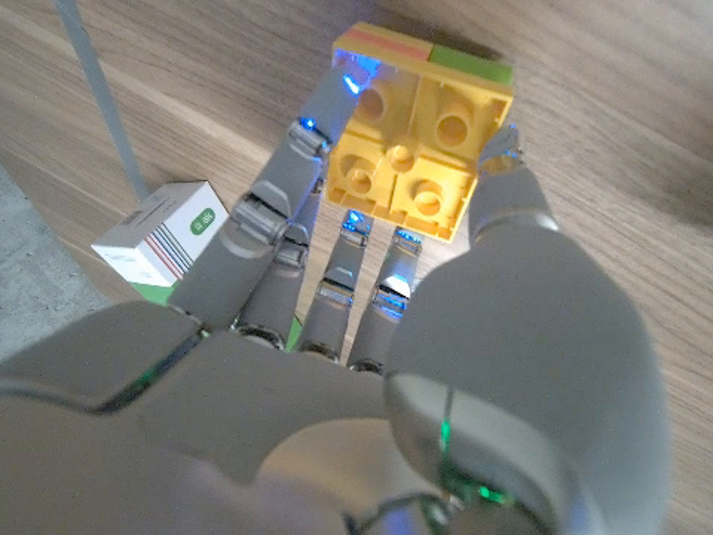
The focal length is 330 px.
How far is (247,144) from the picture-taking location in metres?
0.227

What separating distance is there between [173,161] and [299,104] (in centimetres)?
14.2

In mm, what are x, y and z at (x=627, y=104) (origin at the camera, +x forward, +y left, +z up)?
(125, -107, 59)

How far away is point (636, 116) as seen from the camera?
0.126 m

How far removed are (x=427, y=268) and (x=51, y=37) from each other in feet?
0.961

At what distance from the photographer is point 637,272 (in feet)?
0.550

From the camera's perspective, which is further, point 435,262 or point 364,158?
point 435,262

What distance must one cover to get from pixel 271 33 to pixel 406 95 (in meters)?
0.089

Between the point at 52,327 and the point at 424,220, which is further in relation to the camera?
the point at 52,327

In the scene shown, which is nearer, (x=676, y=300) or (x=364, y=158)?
(x=364, y=158)

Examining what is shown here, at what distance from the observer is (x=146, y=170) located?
0.979 ft

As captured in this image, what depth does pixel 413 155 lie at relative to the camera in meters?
0.132

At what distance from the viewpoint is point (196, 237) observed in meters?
0.263

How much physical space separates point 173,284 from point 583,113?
0.868 feet

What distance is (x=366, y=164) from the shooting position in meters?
0.142

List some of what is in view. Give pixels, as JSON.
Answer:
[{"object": "green package", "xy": [155, 293]}]

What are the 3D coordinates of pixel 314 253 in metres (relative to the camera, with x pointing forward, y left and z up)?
(0.277, 0.034, 0.011)

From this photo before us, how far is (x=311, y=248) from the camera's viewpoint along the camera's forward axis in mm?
275
